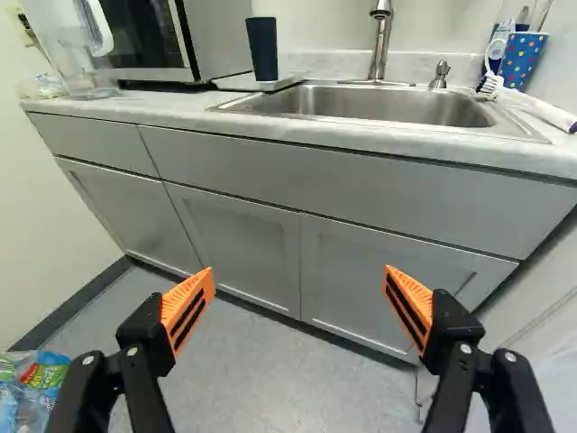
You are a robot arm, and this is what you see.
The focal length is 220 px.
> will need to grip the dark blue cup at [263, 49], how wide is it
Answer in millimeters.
76 mm
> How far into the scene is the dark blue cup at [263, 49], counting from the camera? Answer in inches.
24.2 in
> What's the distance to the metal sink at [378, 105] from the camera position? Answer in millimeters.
726 mm
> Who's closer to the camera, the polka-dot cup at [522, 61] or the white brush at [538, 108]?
the white brush
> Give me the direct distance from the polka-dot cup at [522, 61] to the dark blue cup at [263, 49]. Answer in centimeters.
68.9 cm
